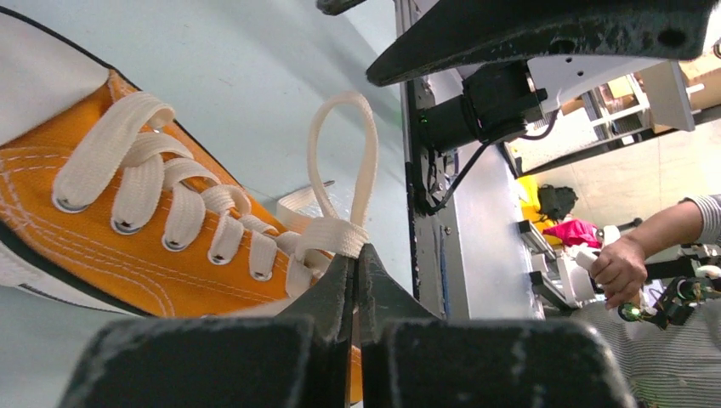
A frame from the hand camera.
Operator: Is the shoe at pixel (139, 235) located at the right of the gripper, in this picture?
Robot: No.
